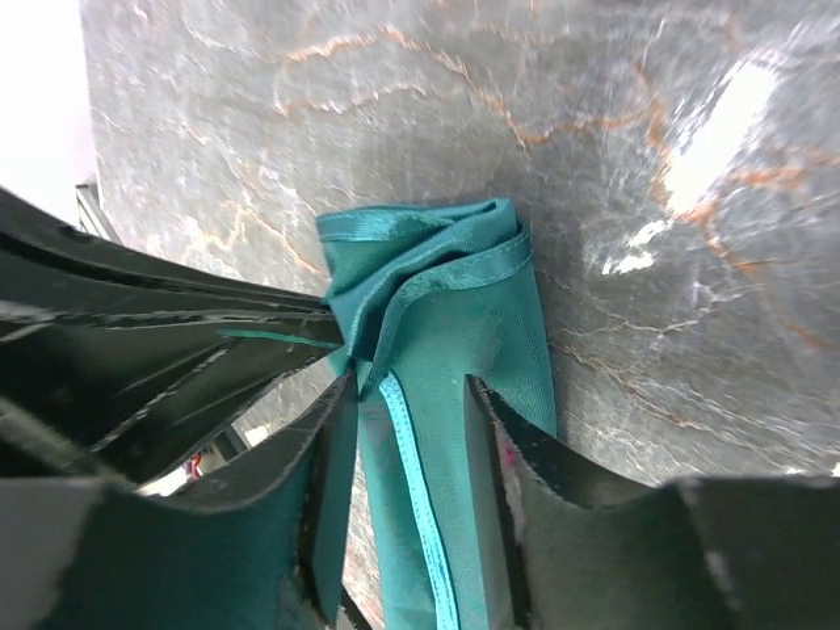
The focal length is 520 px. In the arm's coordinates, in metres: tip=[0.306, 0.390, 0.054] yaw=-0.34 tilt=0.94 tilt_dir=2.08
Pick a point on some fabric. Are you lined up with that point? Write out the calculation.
Fabric: at (433, 298)
Spot straight below the gripper: (459, 367)
Offset right in the picture ≈ -0.004 m
Offset up in the picture ≈ 0.024 m
Picture right, in the arm's axes = (cos(yaw), sin(yaw)) = (cos(-0.34), sin(-0.34)) = (0.943, -0.333)
Picture up, in the arm's axes = (-sin(yaw), cos(yaw)) = (0.333, 0.943)
Move = offset right × picture right + offset up × picture up = -0.004 × (0.943, -0.333) + 0.024 × (0.333, 0.943) = (0.004, 0.024) m
Target = tip + move = (0.306, 0.390) + (0.004, 0.024) = (0.310, 0.414) m
Length of the move = √(0.004² + 0.024²) = 0.024 m
Lined up (within 0.02 m)? 0.024 ≥ 0.02, so no
